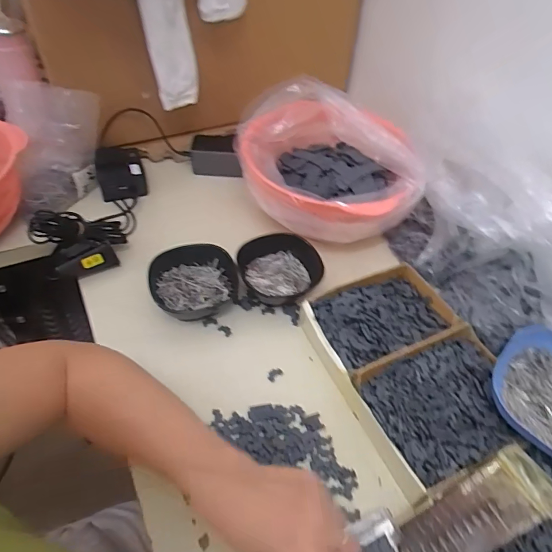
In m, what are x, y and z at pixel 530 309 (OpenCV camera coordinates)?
(0.303, 0.040, 0.504)

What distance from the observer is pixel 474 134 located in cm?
64.1

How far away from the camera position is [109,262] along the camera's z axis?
56.3 centimetres

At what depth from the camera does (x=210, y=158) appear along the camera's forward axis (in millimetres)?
702

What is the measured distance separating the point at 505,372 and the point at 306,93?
472 millimetres

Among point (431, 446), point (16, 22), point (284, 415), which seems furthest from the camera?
point (16, 22)

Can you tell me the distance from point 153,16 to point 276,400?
1.828 ft

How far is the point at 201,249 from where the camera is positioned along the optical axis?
1.843ft

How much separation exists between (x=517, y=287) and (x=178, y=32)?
1.940 ft

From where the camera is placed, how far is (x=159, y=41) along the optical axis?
632 millimetres

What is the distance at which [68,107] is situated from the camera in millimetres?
587

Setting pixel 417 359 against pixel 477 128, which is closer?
pixel 417 359

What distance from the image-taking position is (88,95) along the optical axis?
59.0cm

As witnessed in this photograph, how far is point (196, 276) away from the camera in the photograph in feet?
1.816

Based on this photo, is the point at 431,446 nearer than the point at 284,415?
Yes

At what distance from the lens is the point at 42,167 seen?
2.029ft

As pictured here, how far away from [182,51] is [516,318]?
0.600m

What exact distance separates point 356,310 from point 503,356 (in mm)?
167

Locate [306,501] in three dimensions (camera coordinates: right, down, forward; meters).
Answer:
(0.021, 0.160, 0.300)

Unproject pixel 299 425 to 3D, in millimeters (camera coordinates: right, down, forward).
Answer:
(25, 160, 453)

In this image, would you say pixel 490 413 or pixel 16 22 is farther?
pixel 16 22

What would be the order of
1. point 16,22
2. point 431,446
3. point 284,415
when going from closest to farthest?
point 431,446 < point 284,415 < point 16,22

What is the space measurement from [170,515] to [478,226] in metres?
0.443
